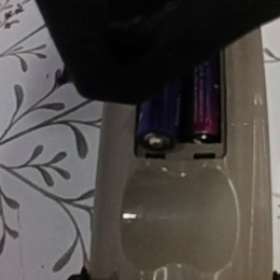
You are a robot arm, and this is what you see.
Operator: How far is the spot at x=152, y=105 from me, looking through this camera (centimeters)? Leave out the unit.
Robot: 9.4
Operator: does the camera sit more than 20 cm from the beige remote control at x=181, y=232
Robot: nope
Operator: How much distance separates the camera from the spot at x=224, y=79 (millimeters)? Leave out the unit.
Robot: 99
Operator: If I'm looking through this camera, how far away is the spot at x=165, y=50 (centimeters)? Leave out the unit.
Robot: 6.5
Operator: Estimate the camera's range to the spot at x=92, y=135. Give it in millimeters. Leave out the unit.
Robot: 124
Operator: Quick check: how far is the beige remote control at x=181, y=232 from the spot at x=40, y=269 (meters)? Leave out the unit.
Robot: 0.053
